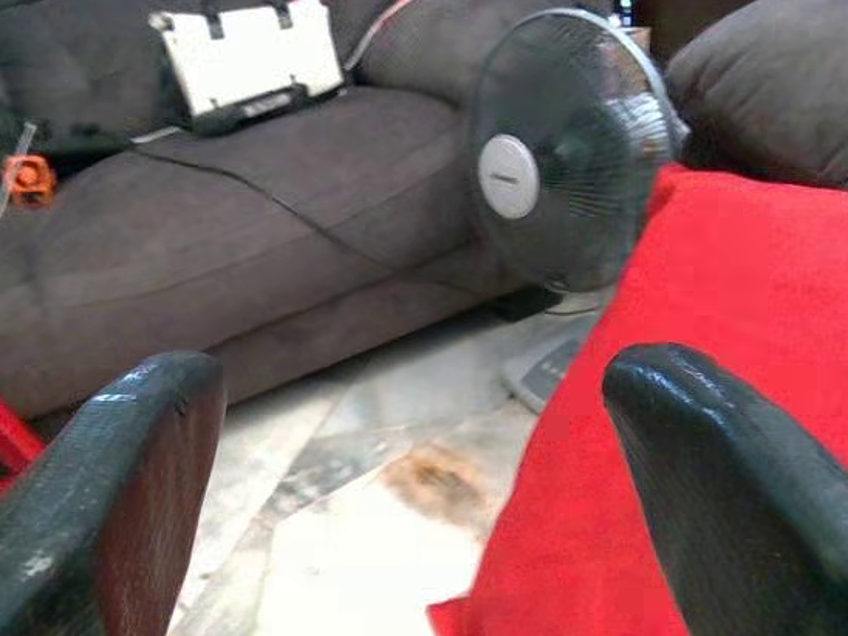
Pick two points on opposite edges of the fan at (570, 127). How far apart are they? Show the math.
Actual size ≈ 29.9 cm
Edges: (511, 265), (614, 27)
Size in pixels = sqrt((614 - 511)^2 + (265 - 27)^2) = 259 px
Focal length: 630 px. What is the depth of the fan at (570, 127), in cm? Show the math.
Depth = focal length * actual size / size in pixels = 630 * 29.9 / 259 = 72.7 cm
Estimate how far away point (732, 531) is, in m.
0.070
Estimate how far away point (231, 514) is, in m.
0.961
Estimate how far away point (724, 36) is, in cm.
52.7
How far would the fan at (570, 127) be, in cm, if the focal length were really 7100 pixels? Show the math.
Depth = focal length * actual size / size in pixels = 7100 * 29.9 / 259 = 819.7 cm
